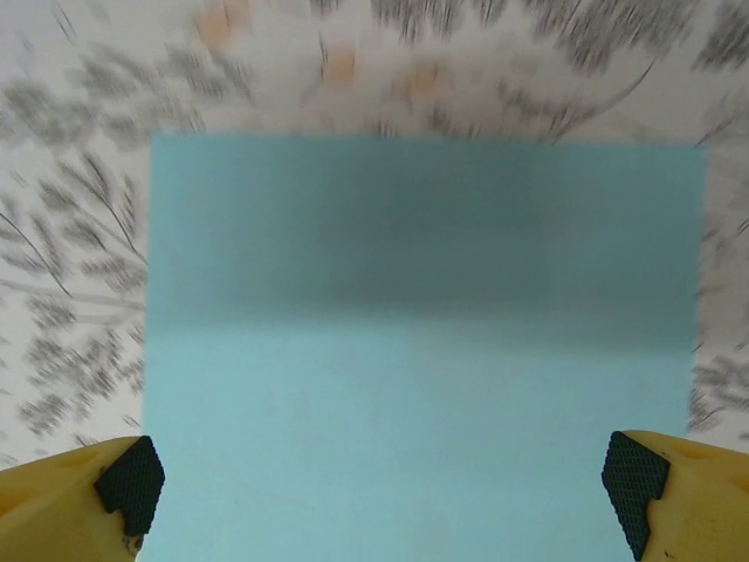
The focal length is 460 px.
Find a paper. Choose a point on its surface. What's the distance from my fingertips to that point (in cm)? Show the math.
Where the fingertips would meet: at (383, 454), depth ≈ 9.3 cm
Paper: at (406, 334), depth ≈ 15.8 cm
Ahead = object depth - fingertip depth = 15.8 - 9.3 = 6.5 cm
Right of the fingertips ≈ 0.9 cm
Down from the fingertips ≈ -1.7 cm
Straight-line distance = sqrt(ahead^2 + right^2 + down^2) = sqrt(6.5^2 + 0.9^2 + (-1.7)^2) = 6.8 cm
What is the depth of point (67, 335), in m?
0.168
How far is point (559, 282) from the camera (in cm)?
15.4
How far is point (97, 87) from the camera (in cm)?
16.5
